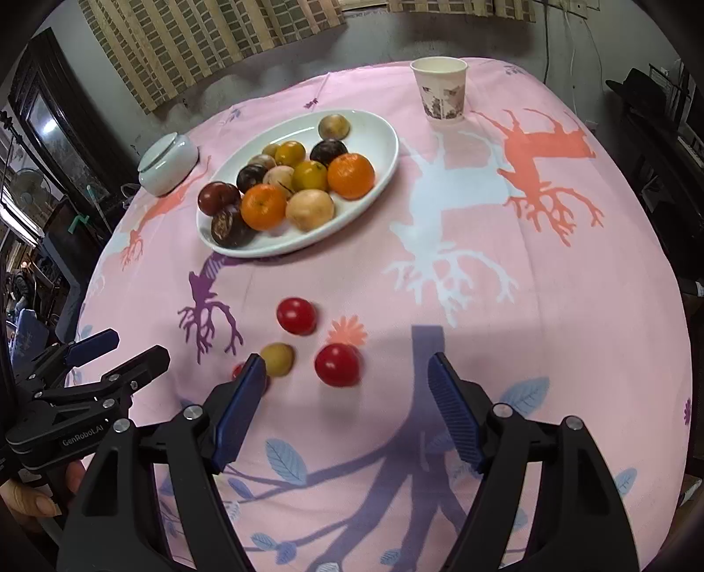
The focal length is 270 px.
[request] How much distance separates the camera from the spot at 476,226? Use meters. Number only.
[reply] 0.216
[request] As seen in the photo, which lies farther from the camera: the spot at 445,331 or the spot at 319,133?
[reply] spot at 319,133
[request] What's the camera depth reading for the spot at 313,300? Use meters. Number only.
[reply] 0.230
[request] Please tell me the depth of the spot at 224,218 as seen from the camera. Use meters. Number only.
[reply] 0.247
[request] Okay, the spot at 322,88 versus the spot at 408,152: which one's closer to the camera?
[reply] spot at 408,152
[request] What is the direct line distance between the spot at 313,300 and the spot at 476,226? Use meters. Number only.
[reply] 0.157
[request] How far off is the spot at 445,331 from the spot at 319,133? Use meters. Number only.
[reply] 0.300
